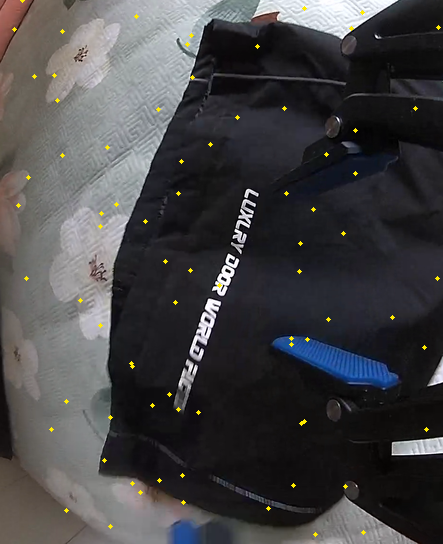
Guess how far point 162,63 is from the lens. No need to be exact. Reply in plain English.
The z-distance from the camera to point 162,63 is 33cm.
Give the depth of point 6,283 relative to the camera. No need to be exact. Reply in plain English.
Seen from the camera, point 6,283 lies at a depth of 49cm.
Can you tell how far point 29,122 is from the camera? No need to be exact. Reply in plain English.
The range from the camera to point 29,122 is 44cm.
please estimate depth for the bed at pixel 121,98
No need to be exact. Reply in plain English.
The depth of the bed at pixel 121,98 is 36cm.
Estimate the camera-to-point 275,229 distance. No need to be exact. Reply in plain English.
From where the picture was taken, point 275,229 is about 23cm away.
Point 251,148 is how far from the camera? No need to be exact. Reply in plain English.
Seen from the camera, point 251,148 lies at a depth of 23cm.
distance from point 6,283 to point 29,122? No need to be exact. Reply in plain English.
Between point 6,283 and point 29,122, the distance is 34cm.
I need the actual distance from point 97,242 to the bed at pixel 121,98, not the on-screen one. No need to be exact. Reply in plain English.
A string stretched from point 97,242 to the bed at pixel 121,98 would measure 22cm.
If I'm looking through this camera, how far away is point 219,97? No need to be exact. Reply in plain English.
The distance from the camera to point 219,97 is 24cm.
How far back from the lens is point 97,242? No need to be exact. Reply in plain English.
Point 97,242 appears at a camera distance of 38cm.
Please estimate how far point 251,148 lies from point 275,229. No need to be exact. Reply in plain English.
From point 251,148 to point 275,229 it is 7cm.
